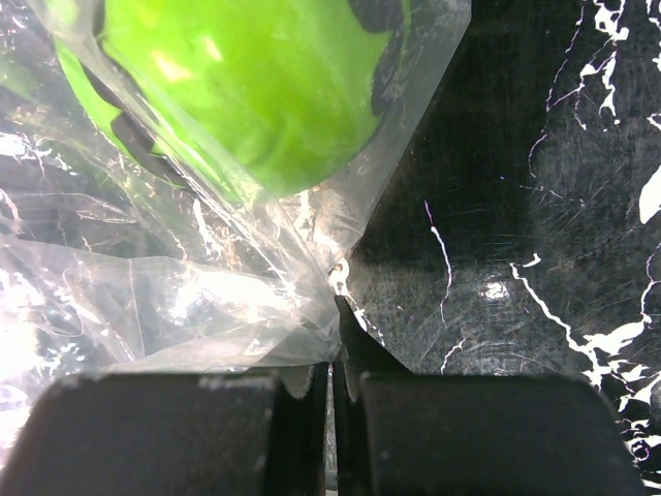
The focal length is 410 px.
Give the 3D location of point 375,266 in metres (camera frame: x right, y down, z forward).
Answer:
(0.017, 0.006, 0.166)

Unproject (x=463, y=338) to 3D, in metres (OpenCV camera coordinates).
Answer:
(0.053, 0.036, 0.167)

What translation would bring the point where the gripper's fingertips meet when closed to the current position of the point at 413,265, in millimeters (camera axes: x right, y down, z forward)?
(33, -14, 11)

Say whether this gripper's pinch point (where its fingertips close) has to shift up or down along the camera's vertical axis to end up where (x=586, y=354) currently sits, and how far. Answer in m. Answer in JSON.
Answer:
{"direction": "down", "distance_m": 0.020}

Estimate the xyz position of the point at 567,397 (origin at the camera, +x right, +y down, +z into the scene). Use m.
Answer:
(0.019, 0.012, 0.033)

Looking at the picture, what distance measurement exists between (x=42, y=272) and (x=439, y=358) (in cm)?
20.3

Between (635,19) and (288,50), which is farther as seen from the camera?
(635,19)

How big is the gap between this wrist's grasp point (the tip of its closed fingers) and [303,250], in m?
0.031

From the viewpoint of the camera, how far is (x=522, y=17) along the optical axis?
118mm

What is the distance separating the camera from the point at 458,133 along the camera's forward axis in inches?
5.38

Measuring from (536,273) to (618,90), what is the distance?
2.50 inches

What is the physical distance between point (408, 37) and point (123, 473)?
12.6cm

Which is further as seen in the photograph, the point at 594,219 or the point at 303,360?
the point at 594,219

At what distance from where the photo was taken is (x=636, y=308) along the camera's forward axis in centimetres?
14.2

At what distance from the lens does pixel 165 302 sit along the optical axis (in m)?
0.199

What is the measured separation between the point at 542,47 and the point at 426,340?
115mm

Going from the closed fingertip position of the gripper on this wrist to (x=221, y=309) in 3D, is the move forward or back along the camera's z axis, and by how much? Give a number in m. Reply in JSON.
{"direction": "forward", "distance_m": 0.039}

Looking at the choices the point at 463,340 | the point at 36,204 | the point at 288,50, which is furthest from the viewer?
the point at 36,204

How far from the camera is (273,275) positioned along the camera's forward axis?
6.91 inches

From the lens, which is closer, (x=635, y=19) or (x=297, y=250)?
(x=635, y=19)

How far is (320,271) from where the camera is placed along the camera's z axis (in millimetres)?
173

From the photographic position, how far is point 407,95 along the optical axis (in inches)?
5.13

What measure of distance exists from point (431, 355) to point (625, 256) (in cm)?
8.2

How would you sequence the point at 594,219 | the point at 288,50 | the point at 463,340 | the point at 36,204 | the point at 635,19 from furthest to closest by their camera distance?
the point at 36,204 > the point at 463,340 > the point at 594,219 > the point at 635,19 > the point at 288,50

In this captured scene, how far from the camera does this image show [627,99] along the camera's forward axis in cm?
11.9

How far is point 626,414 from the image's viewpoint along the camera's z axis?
0.159m

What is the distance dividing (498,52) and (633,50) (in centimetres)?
3.6
